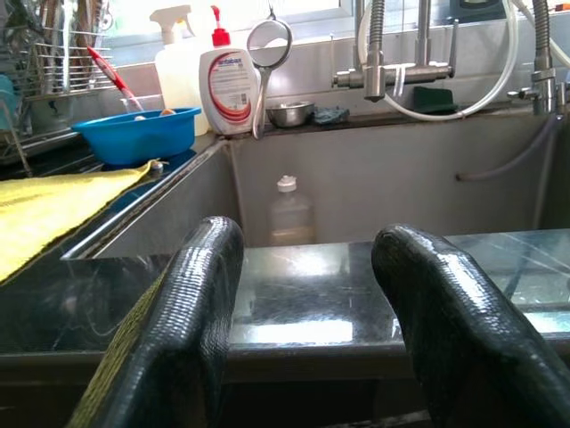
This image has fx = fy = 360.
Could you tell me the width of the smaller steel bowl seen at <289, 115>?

37 millimeters.

